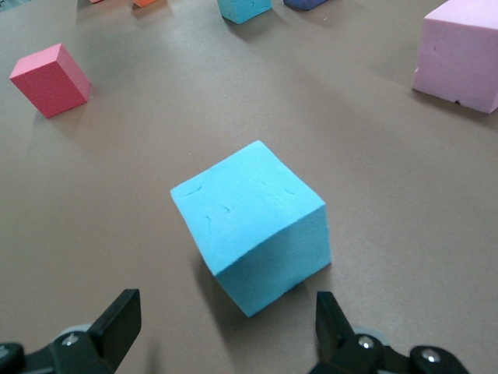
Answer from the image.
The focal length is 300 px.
10 centimeters: is the blue block at (253, 222) wider than that?
=> nope
What's the range from the camera to the blue block at (253, 222)? Answer in a sentence.
=> It's about 14 centimeters away.
